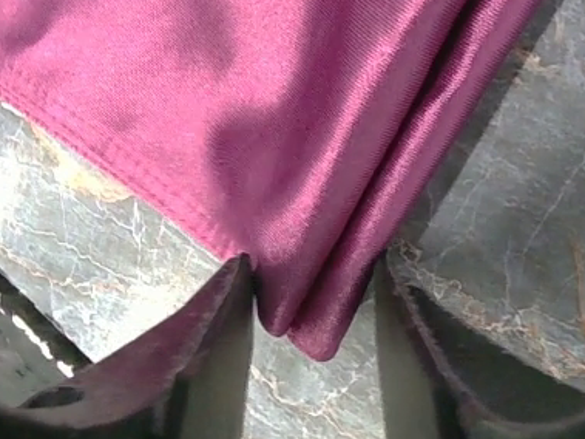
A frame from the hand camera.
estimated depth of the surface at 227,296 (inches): 4.7
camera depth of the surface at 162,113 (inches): 6.5
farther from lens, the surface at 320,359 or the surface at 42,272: surface at 42,272
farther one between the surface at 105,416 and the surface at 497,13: surface at 497,13
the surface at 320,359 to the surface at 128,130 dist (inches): 2.9
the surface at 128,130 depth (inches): 6.7
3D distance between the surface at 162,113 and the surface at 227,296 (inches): 2.5
